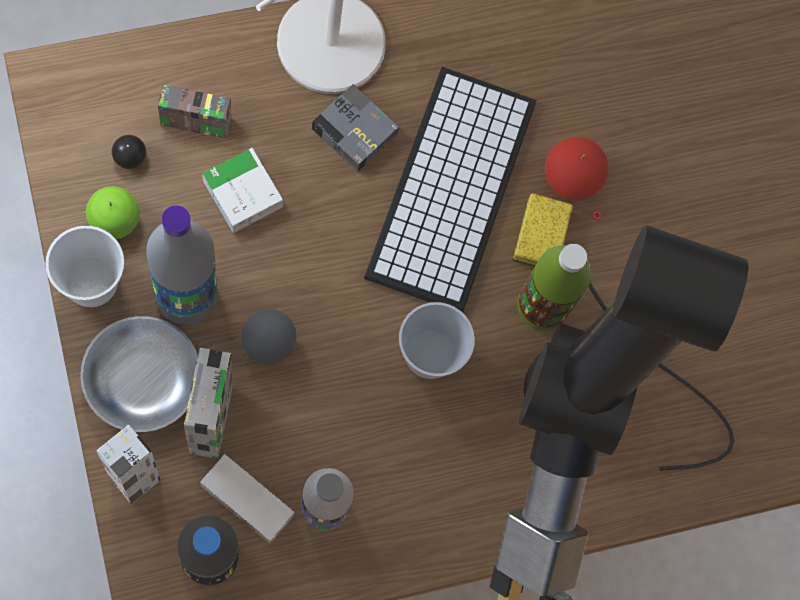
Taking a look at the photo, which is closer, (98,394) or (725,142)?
(98,394)

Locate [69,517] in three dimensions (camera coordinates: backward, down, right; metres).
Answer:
(-2.633, 0.339, -0.516)

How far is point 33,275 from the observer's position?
107.53 inches

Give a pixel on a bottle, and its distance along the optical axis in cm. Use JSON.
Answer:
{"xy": [554, 286], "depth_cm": 195.0}

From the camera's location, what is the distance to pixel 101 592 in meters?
2.61

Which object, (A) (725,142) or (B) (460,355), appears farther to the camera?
(A) (725,142)

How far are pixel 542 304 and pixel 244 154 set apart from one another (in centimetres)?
41.8

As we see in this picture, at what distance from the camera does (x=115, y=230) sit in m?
2.04

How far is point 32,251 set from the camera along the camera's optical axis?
274.2 cm

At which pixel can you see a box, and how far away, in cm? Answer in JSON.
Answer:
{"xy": [355, 127], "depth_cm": 212.3}

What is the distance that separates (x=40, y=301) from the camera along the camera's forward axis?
2.72 meters

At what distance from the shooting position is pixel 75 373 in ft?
6.68

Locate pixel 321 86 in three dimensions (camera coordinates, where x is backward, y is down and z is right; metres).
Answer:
(-2.149, -0.272, -0.100)

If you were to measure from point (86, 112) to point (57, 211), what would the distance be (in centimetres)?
13.5

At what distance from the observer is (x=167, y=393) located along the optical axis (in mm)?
2037

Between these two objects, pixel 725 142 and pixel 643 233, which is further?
pixel 725 142

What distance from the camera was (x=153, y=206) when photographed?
2.10m

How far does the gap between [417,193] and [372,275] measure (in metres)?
0.12

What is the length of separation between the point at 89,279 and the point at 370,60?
454mm
